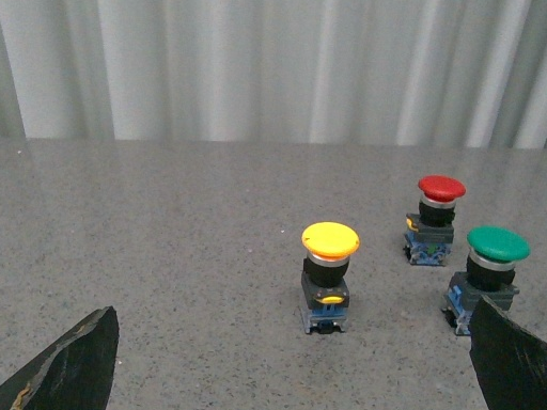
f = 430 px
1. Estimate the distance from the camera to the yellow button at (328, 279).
29.1 centimeters
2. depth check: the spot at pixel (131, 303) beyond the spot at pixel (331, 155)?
No
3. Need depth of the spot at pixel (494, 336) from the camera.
9.2 centimeters
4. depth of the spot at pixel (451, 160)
65.4 centimeters
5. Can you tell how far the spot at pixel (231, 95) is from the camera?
67.2 centimeters
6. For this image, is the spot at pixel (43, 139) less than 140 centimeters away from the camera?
Yes
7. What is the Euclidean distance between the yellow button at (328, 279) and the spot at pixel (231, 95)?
45.3 centimeters
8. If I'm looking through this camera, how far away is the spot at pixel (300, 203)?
50.2 centimeters
